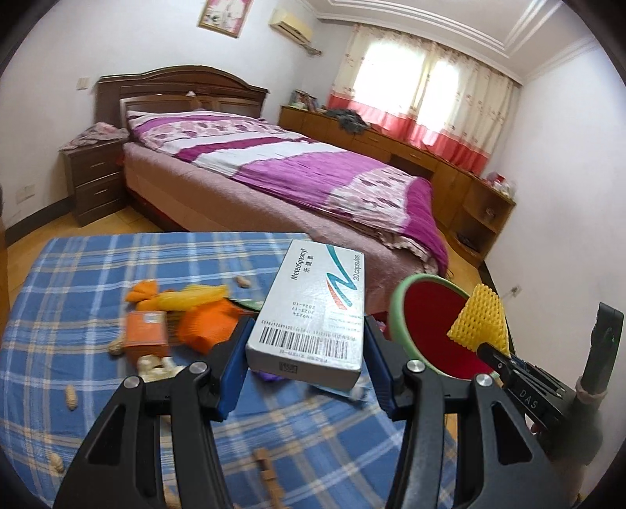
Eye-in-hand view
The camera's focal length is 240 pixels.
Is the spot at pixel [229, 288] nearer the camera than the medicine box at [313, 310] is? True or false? False
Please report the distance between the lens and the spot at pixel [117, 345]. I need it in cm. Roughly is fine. 19 cm
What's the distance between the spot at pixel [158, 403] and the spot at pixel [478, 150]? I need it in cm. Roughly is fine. 361 cm
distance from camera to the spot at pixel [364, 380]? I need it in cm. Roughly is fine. 26 cm
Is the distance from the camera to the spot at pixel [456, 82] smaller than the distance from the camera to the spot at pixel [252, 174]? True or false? False
